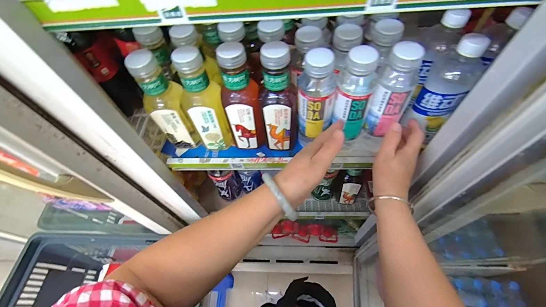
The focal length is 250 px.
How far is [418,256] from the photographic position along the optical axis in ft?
0.96

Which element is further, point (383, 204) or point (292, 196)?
point (383, 204)

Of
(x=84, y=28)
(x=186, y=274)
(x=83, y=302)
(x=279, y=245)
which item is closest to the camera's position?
(x=83, y=302)

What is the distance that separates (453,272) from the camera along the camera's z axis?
1023 millimetres

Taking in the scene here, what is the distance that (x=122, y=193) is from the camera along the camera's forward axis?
0.44 m

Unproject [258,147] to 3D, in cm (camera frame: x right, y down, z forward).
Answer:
(-2.9, -1.2, 49.8)

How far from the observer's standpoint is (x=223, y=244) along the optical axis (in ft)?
0.98

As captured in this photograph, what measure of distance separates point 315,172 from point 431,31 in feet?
0.97

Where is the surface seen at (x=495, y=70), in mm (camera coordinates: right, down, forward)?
(230, -86, 259)

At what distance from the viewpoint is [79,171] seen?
1.131 ft

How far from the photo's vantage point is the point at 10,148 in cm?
29.2

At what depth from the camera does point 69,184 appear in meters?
0.34

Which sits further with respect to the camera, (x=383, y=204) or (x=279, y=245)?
(x=279, y=245)

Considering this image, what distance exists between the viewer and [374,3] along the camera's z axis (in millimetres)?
218

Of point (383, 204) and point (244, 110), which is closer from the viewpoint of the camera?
point (383, 204)

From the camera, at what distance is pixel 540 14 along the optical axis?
0.21 meters

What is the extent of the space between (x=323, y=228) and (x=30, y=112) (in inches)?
32.30

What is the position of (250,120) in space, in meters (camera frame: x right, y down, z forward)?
(-0.038, -0.057, 0.428)

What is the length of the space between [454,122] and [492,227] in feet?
2.77

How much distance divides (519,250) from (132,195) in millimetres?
1157

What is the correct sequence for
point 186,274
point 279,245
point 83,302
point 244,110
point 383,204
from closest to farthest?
point 83,302 → point 186,274 → point 383,204 → point 244,110 → point 279,245

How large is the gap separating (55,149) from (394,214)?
0.44 m

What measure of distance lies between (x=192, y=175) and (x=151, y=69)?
45.5cm
